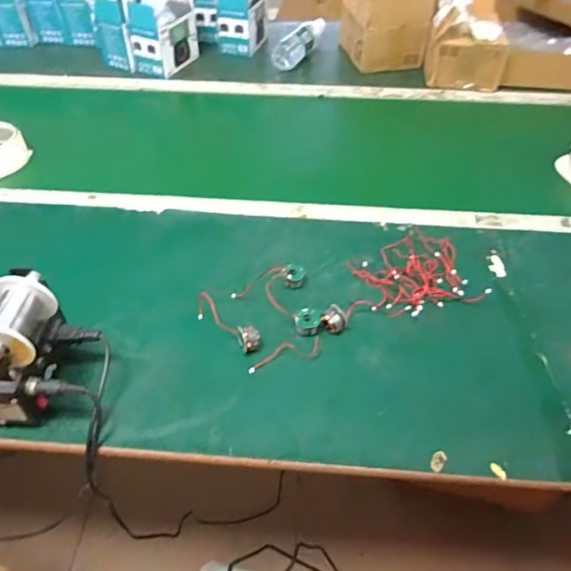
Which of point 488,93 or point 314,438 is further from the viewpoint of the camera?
point 488,93

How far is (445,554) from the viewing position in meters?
1.160

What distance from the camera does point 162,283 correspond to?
2.179 feet

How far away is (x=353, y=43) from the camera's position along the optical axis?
117.0 cm

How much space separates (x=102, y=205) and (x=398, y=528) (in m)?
0.992

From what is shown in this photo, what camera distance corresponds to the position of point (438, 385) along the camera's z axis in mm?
576

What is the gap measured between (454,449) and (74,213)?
0.643 meters

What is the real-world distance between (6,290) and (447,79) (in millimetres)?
1016

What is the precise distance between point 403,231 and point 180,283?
35.3 cm

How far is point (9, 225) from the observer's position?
2.455 ft

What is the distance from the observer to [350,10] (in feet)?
3.830

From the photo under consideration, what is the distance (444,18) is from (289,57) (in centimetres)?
35.7

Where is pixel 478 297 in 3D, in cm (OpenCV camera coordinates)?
(25.2, 1.6, 63.4)

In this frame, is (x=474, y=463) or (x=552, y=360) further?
(x=552, y=360)

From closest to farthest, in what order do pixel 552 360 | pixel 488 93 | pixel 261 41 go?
1. pixel 552 360
2. pixel 488 93
3. pixel 261 41

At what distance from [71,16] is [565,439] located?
1394mm

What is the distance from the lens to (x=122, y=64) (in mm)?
1152

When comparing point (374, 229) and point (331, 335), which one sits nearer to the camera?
point (331, 335)

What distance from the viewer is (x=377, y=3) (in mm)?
1118

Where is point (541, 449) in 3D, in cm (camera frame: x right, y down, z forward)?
(27.7, 17.7, 52.9)

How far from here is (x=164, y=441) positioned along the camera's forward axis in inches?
20.11

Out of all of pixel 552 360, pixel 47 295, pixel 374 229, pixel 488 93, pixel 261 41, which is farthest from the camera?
pixel 261 41

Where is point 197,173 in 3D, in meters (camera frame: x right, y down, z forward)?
(-0.244, -0.308, 1.314)
